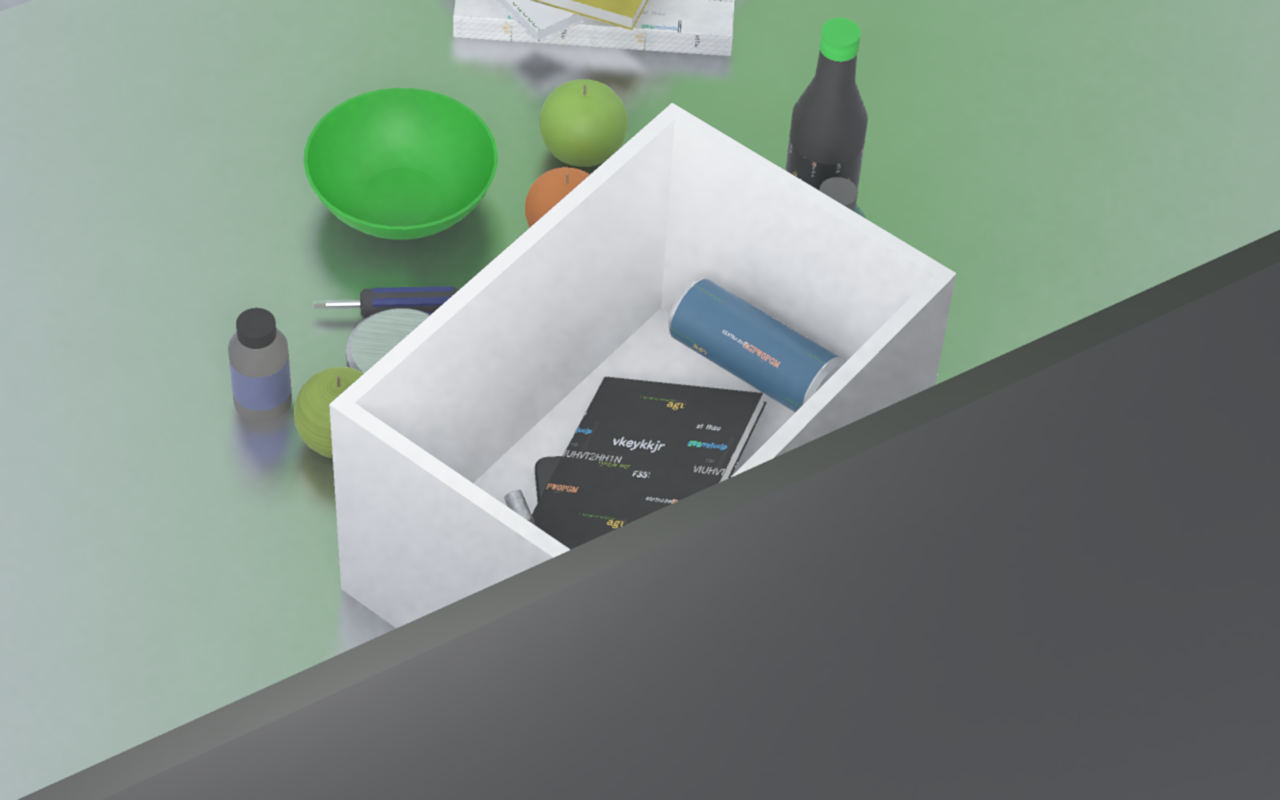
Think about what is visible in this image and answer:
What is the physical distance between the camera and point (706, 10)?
257.3cm

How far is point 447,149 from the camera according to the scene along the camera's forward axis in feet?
8.101

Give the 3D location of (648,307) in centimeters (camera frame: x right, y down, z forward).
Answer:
(0.7, -7.4, 236.8)

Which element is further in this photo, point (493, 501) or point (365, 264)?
point (365, 264)

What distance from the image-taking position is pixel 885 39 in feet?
8.518

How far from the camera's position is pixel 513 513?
1.986m

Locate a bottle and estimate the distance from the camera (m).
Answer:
(259, 367), 2.252 m

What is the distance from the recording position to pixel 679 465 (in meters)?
2.223

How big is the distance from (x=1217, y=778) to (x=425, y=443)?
26.00 inches

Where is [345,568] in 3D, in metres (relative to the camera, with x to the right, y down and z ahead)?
(-0.216, 0.124, 2.182)

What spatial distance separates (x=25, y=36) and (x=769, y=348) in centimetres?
75.8

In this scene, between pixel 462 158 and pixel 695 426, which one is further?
pixel 462 158

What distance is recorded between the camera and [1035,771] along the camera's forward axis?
2.073 meters

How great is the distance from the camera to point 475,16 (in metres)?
2.556

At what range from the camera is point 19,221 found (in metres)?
2.422

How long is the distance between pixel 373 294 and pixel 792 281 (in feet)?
1.127

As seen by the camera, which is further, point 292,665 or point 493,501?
point 292,665

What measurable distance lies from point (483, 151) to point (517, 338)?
29.3 cm

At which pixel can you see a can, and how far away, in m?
(751, 344), 2.228 m
